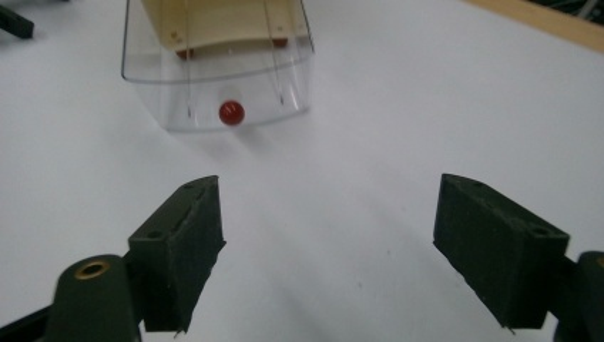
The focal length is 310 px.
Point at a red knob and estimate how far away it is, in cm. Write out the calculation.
Position in the image: (231, 113)
Edges: (220, 112), (244, 112)
Span in the image = 244 − 220 = 24 px
Physical span ≈ 1.8 cm
Distance from the camera = focal length × physical span / span in the image = 310 × 1.8 / 24 = 23.2 cm
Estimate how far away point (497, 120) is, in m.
0.246
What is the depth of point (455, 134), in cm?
23.7
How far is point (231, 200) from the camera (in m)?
0.207
